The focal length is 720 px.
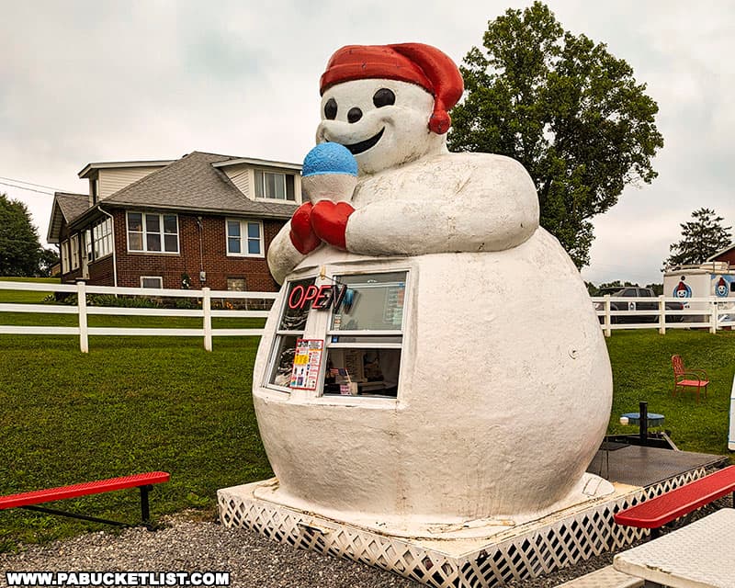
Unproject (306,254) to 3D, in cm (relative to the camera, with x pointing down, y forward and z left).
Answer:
(-30, 554, 47)

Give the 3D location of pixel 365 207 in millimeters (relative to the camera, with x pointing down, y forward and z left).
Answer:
(-616, 5074, 16)

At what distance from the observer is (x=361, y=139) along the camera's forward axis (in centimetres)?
547

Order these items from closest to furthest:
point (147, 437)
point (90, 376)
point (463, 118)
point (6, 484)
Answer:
point (6, 484), point (147, 437), point (90, 376), point (463, 118)

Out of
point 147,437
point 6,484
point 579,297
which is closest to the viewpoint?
point 579,297

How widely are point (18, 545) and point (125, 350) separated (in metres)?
6.12

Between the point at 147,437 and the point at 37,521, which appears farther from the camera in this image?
the point at 147,437

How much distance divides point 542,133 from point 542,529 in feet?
66.5

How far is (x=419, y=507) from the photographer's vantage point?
4742mm

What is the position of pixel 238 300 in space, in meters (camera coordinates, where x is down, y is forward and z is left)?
(0.23, 23.92, 4.32)

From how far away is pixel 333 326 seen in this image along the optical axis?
17.0ft

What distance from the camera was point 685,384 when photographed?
12008 millimetres

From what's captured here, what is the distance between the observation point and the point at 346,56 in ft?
18.2

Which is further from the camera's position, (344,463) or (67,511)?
(67,511)

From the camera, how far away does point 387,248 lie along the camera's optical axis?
4949mm

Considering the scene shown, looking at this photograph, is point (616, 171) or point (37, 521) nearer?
point (37, 521)

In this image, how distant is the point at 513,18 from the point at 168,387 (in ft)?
63.1

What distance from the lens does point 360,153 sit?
555cm

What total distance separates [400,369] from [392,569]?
126 centimetres

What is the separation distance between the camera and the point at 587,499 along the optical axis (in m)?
5.34

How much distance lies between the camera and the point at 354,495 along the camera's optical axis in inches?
193

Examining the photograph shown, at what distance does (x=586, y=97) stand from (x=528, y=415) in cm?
2115

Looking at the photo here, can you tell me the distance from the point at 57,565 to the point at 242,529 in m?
1.34
